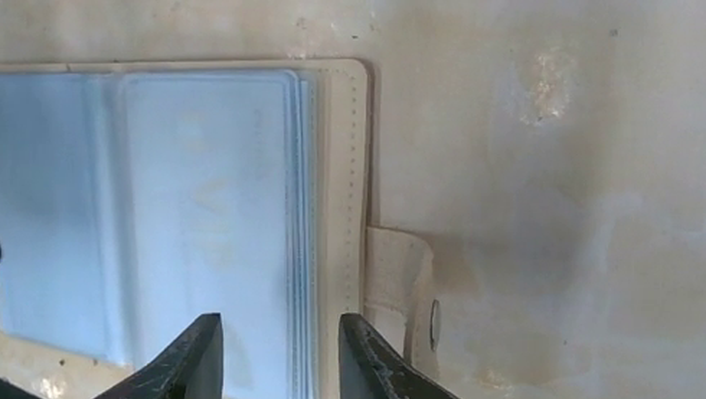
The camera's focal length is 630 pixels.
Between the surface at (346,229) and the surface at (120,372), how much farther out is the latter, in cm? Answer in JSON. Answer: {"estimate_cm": 5.0}
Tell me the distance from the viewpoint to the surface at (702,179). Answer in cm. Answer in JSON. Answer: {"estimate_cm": 12.9}
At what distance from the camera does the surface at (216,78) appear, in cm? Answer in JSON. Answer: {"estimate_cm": 17.0}
